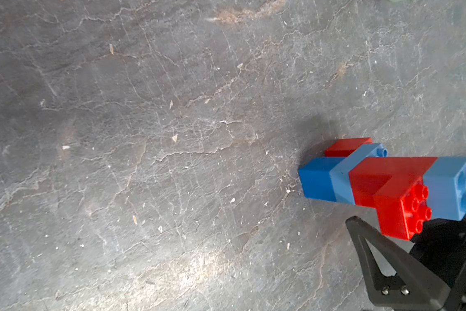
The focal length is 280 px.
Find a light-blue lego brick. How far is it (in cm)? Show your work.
Position in the image: (454, 194)
Edges: (451, 157), (452, 219)
Span in the image = √((452 − 451)² + (219 − 157)²) = 62 px
Actual span ≈ 4.4 cm
Depth = focal length × actual span ÷ span in the image = 280 × 4.4 ÷ 62 = 19.9 cm
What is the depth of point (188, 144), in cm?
22.3
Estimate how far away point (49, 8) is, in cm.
16.8
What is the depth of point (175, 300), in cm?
22.3
